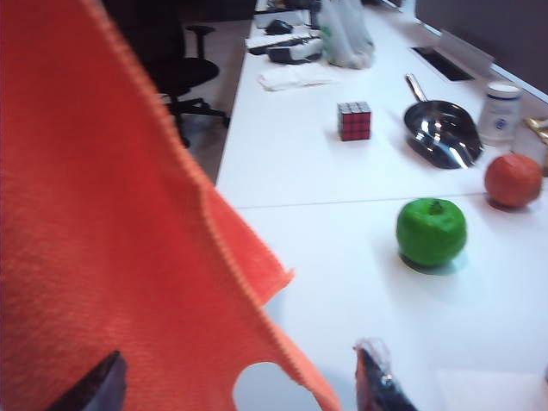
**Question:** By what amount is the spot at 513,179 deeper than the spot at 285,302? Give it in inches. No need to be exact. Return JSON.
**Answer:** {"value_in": 3}

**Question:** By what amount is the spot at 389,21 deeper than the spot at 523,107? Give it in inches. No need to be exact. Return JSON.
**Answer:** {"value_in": 34}

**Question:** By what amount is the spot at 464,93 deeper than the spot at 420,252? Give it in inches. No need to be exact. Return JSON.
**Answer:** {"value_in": 19}

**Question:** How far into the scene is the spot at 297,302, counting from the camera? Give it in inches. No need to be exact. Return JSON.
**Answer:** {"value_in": 18}

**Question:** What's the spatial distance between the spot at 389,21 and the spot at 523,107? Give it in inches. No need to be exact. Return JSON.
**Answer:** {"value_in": 41}

